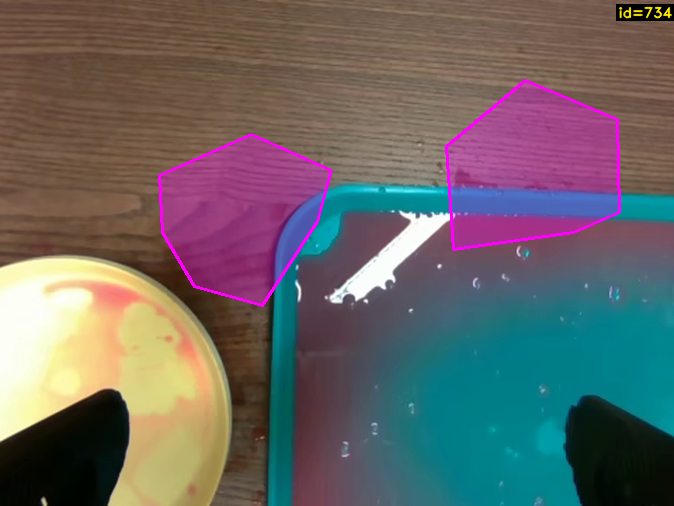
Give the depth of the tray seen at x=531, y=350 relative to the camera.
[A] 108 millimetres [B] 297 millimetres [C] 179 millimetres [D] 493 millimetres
[B]
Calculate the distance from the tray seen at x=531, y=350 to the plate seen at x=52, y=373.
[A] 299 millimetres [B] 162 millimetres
[A]
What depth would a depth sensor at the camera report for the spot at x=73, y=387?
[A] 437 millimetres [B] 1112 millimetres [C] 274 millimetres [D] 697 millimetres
[C]
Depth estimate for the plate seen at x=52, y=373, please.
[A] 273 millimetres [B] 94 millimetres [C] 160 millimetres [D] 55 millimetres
[A]
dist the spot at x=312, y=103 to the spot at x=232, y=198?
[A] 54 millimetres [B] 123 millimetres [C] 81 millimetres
[C]
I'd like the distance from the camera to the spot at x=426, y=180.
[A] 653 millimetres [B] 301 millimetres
[B]
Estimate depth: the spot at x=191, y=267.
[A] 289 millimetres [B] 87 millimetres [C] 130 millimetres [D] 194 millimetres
[A]
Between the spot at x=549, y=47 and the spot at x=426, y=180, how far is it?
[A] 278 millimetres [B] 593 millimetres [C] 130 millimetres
[C]
